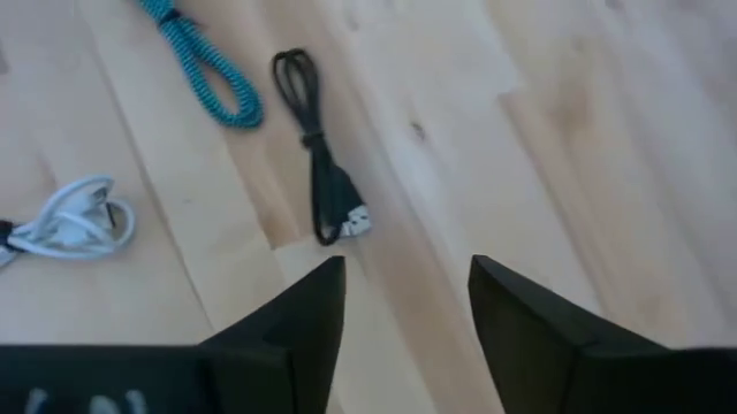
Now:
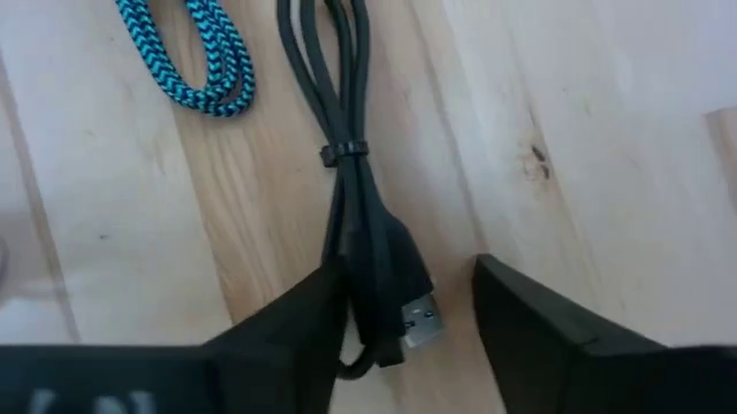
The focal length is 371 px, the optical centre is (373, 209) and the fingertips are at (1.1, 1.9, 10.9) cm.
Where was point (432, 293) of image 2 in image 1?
[366, 207]
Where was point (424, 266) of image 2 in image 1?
[358, 192]
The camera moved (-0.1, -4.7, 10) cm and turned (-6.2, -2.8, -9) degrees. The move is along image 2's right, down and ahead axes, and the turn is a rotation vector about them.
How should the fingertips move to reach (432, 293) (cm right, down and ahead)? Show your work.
Same point in image 1: (366, 207)
Lens distortion: small
With the camera's turn undone = (366, 207) rotated by (6.2, 2.8, 9) degrees = (388, 167)
Parallax in y = 167 − 293 = -126 px
Pixels from centre = 167 − 209 = -42 px
Depth = (focal length × move down − pixels from centre × move ahead) ÷ parallax = (371 × (-4.7) − (-42) × 10) ÷ (-126) = (-1743.7 − (-420)) ÷ (-126) = -1323.7 ÷ (-126) = 10.5 cm
Right of the camera = (x − centre x) × depth ÷ focal length = (432 − 373) × 10.5 ÷ 371 = 1.7 cm
Down from the camera = (y − centre y) × depth ÷ focal length = (293 − 209) × 10.5 ÷ 371 = 2.4 cm
From the fingertips = (right, down, depth) − fingertips = (1.7, 2.4, 10.5) − (1.1, 1.9, 10.9) = (0.6, 0.5, -0.4) cm
Between the fingers? yes
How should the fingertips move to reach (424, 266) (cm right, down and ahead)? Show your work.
Same point in image 1: (358, 192)
Lens distortion: small
With the camera's turn undone = (358, 192) rotated by (6.2, 2.8, 9) degrees = (382, 151)
Parallax in y = 151 − 266 = -115 px
Pixels from centre = 151 − 209 = -58 px
Depth = (focal length × move down − pixels from centre × move ahead) ÷ parallax = (371 × (-4.7) − (-58) × 10) ÷ (-115) = (-1743.7 − (-580)) ÷ (-115) = -1163.7 ÷ (-115) = 10.1 cm
Right of the camera = (x − centre x) × depth ÷ focal length = (424 − 373) × 10.1 ÷ 371 = 1.4 cm
Down from the camera = (y − centre y) × depth ÷ focal length = (266 − 209) × 10.1 ÷ 371 = 1.6 cm
From the fingertips = (right, down, depth) − fingertips = (1.4, 1.6, 10.1) − (1.1, 1.9, 10.9) = (0.3, -0.3, -0.8) cm
Between the fingers? yes
